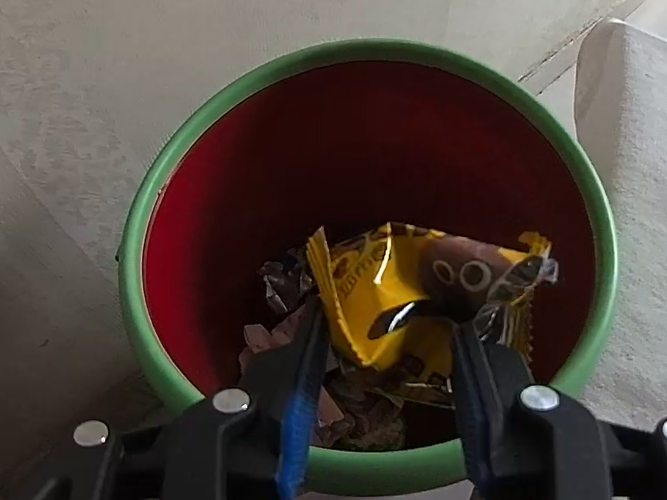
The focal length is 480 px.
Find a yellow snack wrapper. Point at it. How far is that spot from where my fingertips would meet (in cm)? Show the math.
Where the fingertips would meet: pixel (388, 315), depth ≈ 13.1 cm
Yellow snack wrapper: pixel (398, 286), depth ≈ 10.6 cm
Forward = object depth - fingertip depth = 10.6 - 13.1 = -2.5 cm
Right of the fingertips ≈ 0.2 cm
Down from the fingertips ≈ -1.3 cm
Distance = √(forward² + right² + down²) = √((-2.5)² + 0.2² + (-1.3)²) = 2.8 cm
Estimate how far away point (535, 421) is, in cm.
7.2
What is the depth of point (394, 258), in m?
0.111
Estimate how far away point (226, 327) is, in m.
0.325
